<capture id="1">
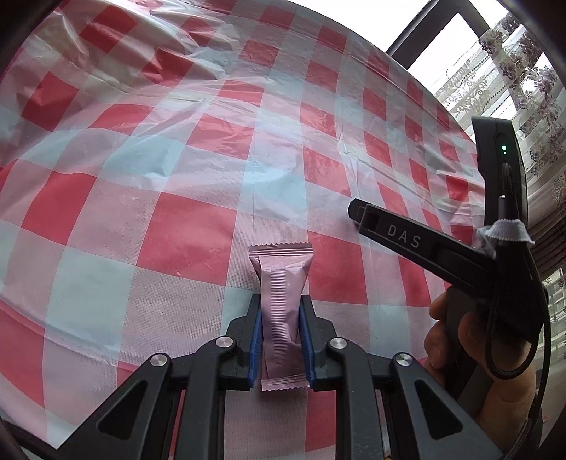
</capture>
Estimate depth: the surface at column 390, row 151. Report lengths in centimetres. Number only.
31.4
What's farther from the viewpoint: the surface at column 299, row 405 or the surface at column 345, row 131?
surface at column 345, row 131
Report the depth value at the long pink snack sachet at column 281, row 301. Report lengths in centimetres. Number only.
10.6
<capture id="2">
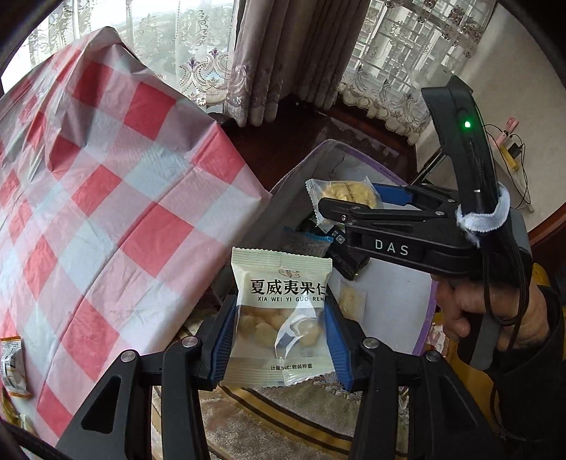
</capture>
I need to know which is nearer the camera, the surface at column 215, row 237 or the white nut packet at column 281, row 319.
white nut packet at column 281, row 319
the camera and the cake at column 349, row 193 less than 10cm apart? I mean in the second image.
no
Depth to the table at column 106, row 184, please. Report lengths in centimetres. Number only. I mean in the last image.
17.8
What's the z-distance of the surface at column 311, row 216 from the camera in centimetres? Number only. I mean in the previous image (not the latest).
17.9
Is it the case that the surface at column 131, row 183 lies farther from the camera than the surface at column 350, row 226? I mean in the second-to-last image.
no
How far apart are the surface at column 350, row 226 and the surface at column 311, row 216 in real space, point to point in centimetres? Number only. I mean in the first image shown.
4.2
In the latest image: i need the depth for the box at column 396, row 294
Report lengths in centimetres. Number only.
34.0
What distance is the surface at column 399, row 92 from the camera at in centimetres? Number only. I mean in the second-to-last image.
32.5
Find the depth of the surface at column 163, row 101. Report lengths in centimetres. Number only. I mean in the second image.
17.3
